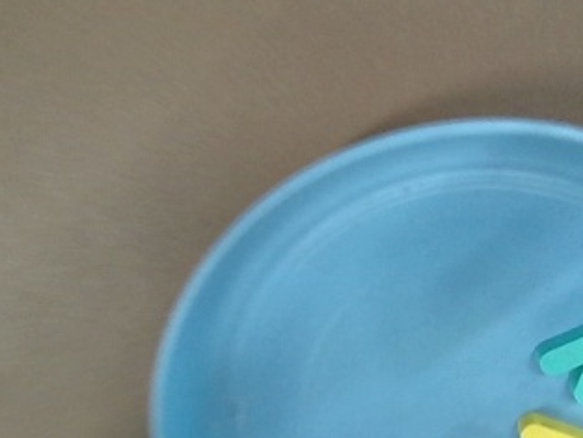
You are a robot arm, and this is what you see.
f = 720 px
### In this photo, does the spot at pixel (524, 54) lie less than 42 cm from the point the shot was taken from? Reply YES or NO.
YES

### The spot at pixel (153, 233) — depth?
22.9 cm

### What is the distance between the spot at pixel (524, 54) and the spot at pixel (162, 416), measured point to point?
14.5 cm

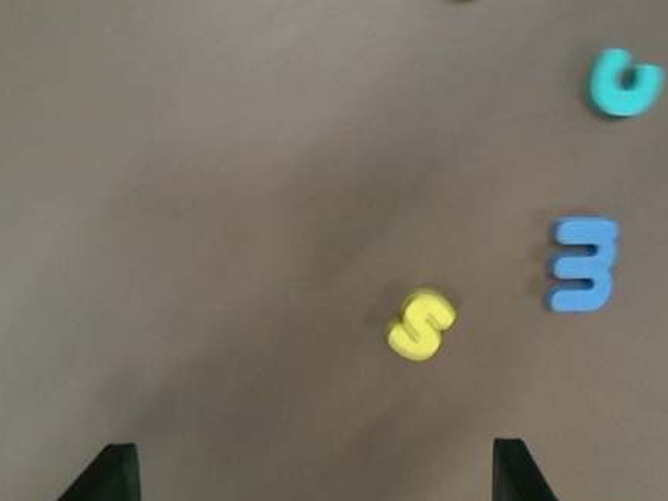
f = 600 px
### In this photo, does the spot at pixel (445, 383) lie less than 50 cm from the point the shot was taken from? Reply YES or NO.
YES

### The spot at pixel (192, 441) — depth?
23.9 cm

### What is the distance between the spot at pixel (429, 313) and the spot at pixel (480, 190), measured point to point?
5.0 cm

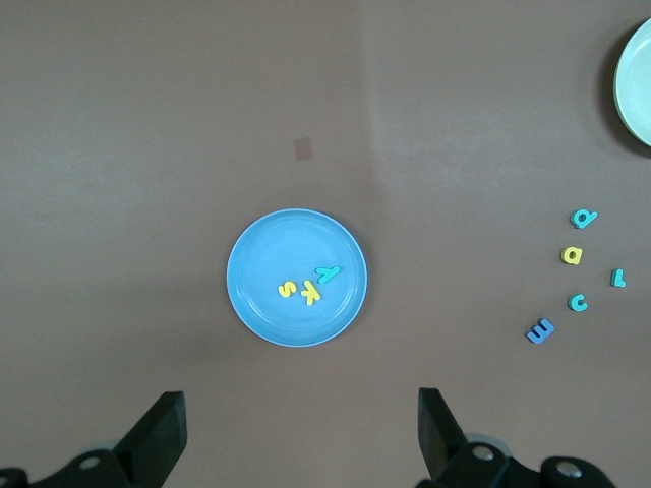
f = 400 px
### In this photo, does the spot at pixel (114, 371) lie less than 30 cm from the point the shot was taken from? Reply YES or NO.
NO

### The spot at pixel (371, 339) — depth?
58.7 cm

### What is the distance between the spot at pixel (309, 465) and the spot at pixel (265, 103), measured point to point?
54.7 cm

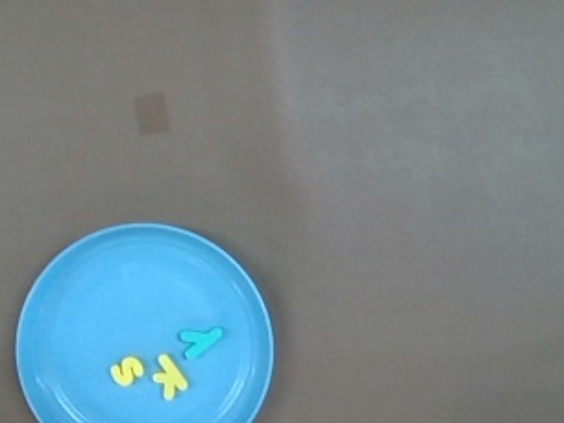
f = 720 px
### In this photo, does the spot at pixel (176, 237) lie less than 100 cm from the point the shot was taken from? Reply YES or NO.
YES

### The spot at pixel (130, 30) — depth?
55.9 cm

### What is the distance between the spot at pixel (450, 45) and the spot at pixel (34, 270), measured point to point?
36.8 cm

